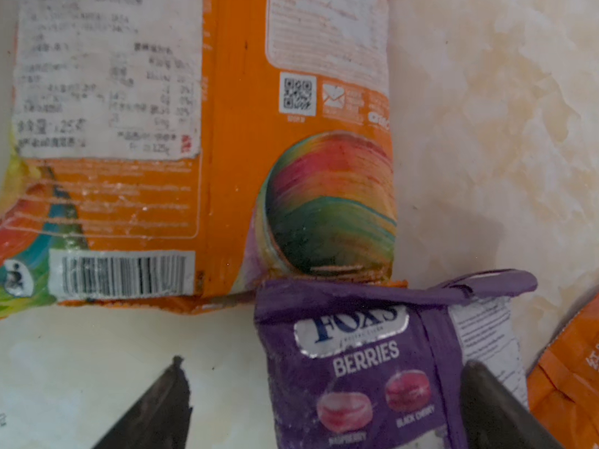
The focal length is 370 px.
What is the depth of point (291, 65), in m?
0.117
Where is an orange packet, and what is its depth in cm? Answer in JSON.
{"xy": [199, 170], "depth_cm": 10.3}
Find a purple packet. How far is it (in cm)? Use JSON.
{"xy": [368, 350], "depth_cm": 12.1}
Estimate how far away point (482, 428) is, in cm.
8.3
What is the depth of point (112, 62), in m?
0.098
